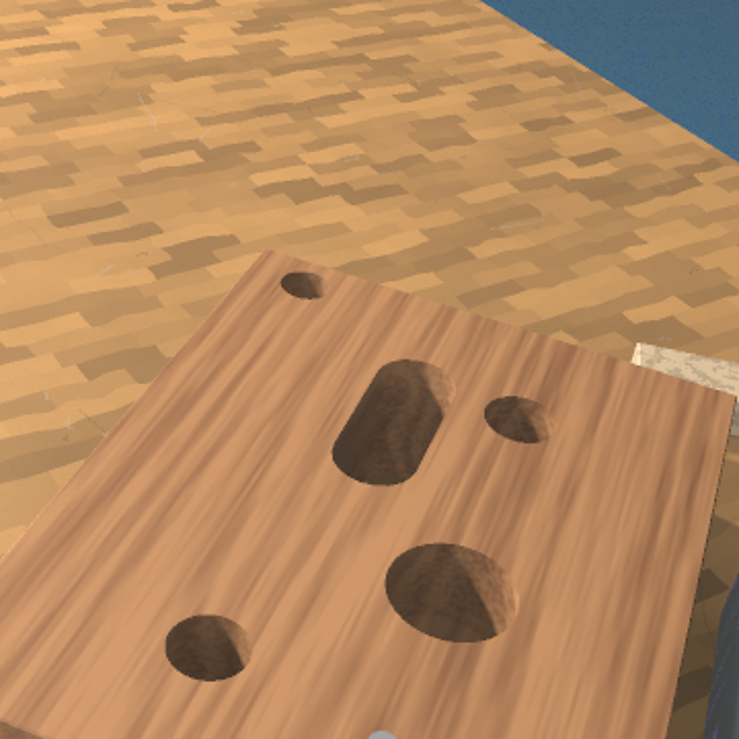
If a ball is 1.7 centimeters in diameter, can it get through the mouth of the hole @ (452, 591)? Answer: Yes
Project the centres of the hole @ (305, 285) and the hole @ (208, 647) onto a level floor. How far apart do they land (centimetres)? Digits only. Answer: 15.1
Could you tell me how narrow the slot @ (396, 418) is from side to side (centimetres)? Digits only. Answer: 2.3
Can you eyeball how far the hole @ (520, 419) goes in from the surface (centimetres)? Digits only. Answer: 1.4
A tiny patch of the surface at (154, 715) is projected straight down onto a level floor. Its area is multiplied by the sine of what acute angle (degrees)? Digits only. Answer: 90
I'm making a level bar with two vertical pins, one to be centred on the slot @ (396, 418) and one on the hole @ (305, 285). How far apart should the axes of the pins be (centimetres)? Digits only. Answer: 6.8
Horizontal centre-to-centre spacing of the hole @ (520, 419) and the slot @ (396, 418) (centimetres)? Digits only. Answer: 3.6
